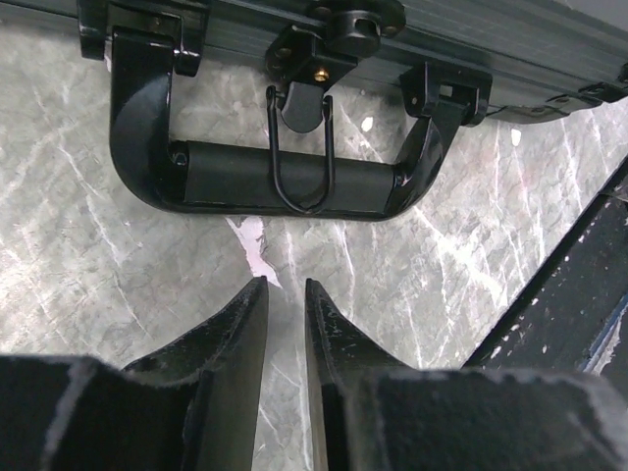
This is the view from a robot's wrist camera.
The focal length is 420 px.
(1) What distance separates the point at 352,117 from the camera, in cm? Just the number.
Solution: 20.3
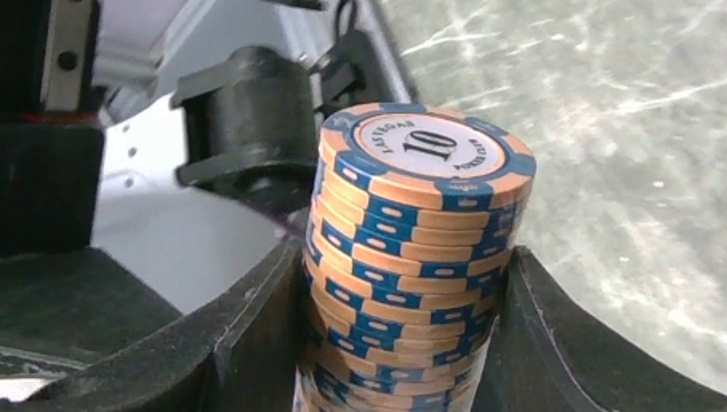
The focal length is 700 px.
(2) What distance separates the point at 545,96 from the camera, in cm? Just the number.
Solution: 40.9
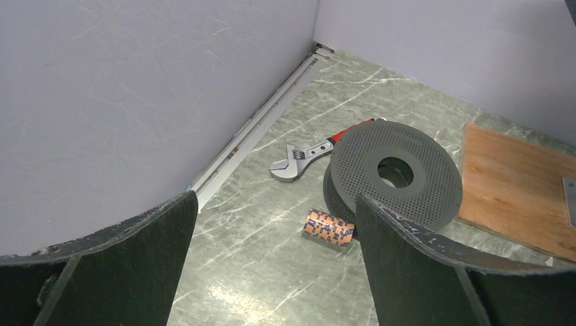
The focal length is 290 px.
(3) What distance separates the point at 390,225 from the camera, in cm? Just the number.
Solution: 10.1
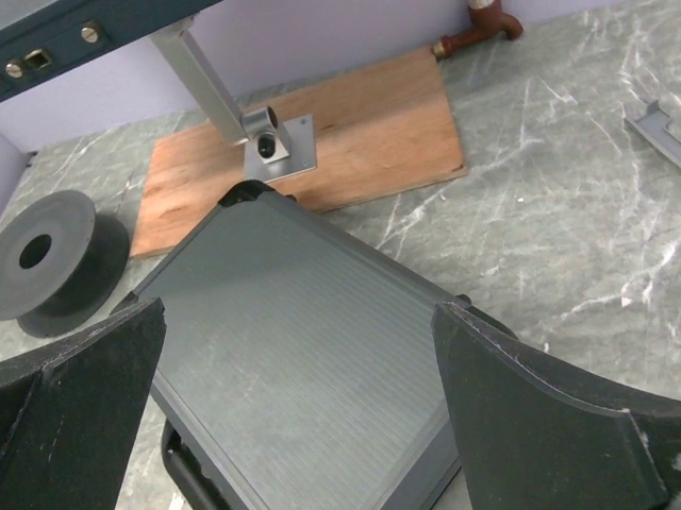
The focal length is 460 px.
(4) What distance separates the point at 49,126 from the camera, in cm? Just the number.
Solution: 83.0
